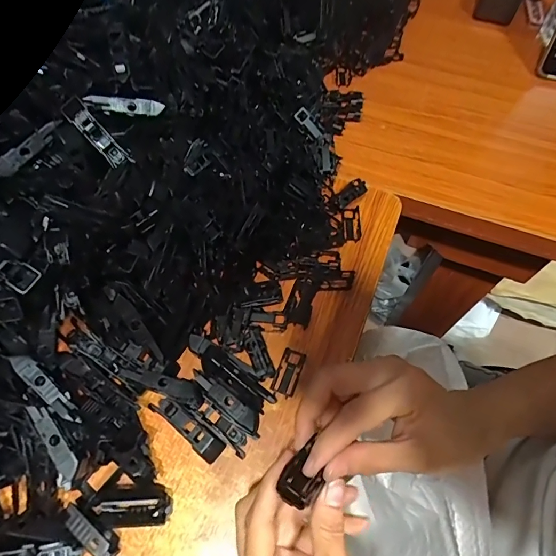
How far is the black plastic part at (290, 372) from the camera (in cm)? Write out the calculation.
Endpoints: (296, 350), (279, 394)
True size ~ 3.9 cm
Size in pixels = sqrt((296 - 279)**2 + (394 - 350)**2) = 47 px
Focal length ~ 410 px
Depth = focal length * true size / size in pixels = 410 * 3.9 / 47 = 34.0 cm
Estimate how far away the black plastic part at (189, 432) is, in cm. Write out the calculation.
Endpoints: (159, 400), (219, 456)
True size ~ 6.4 cm
Size in pixels = sqrt((219 - 159)**2 + (456 - 400)**2) = 82 px
Depth = focal length * true size / size in pixels = 410 * 6.4 / 82 = 32.0 cm
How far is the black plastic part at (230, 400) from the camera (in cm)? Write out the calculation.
Endpoints: (194, 376), (258, 427)
True size ~ 6.6 cm
Size in pixels = sqrt((258 - 194)**2 + (427 - 376)**2) = 82 px
Depth = focal length * true size / size in pixels = 410 * 6.6 / 82 = 33.0 cm
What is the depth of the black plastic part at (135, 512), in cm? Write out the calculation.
Endpoints: (90, 511), (171, 507)
True size ~ 5.9 cm
Size in pixels = sqrt((171 - 90)**2 + (511 - 507)**2) = 81 px
Depth = focal length * true size / size in pixels = 410 * 5.9 / 81 = 29.9 cm
